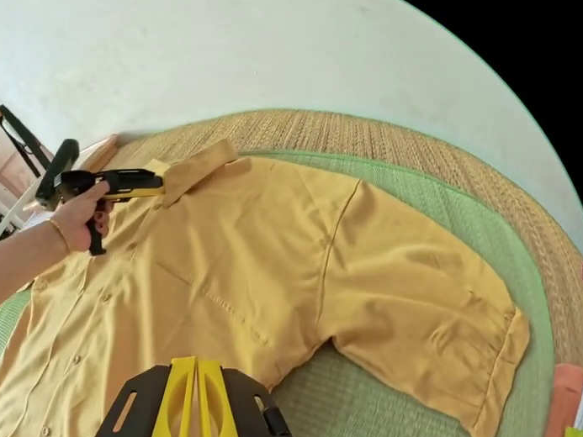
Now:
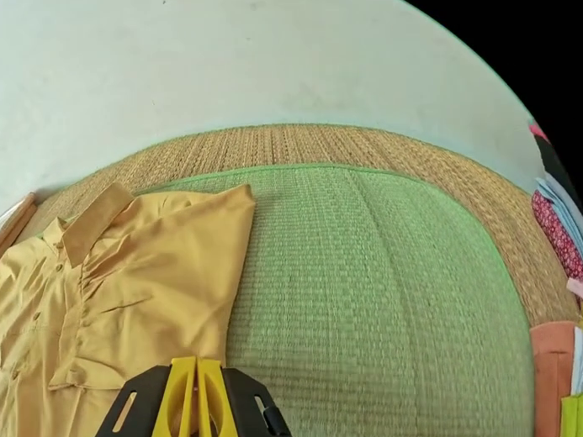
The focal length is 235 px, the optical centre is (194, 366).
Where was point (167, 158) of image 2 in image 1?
[268, 126]
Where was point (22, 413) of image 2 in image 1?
[112, 332]
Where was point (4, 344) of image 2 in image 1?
[90, 268]
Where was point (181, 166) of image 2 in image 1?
[283, 138]
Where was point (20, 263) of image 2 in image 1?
hidden
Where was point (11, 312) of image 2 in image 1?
hidden
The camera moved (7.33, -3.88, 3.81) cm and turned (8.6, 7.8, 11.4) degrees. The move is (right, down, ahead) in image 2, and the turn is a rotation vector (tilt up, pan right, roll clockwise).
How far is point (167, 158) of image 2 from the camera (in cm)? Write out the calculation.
In image 1: (268, 126)
Lens distortion: too large to triangulate
Depth by eye ≈ 42.2 cm
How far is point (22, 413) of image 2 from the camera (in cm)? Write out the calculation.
In image 1: (112, 332)
Lens distortion: too large to triangulate
Depth by eye ≈ 26.9 cm
